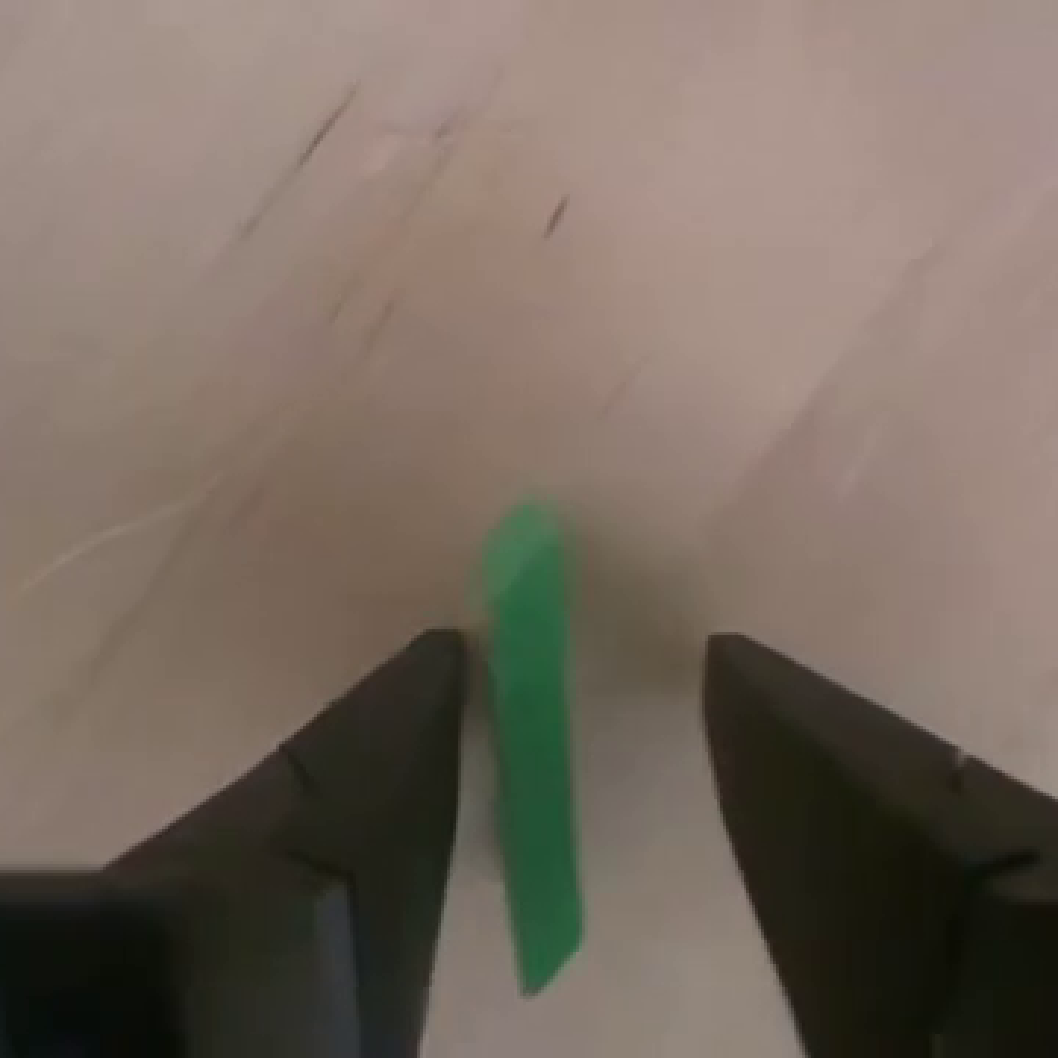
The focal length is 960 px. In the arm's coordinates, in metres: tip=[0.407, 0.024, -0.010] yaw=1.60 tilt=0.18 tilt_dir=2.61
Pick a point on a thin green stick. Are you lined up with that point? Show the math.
Thin green stick: pixel (530, 733)
Where the gripper would land: (566, 682)
Gap right in the image: about -0.005 m
Gap up in the image: about -0.004 m
Image right, in the arm's axes = (cos(yaw), sin(yaw)) = (cos(1.60), sin(1.60)) = (-0.029, 1.000)
Image up, in the arm's axes = (-sin(yaw), cos(yaw)) = (-1.000, -0.029)
Move = gap right * image right + gap up * image up = -0.005 * (-0.029, 1.000) + (-0.004) * (-1.000, -0.029) = (0.004, -0.005) m
Target = tip + move = (0.407, 0.024) + (0.004, -0.005) = (0.411, 0.019) m
Distance to move = sqrt(0.004^2 + (-0.005)^2) = 0.006 m
Lined up (within 0.02 m)? 0.006 < 0.02, so yes
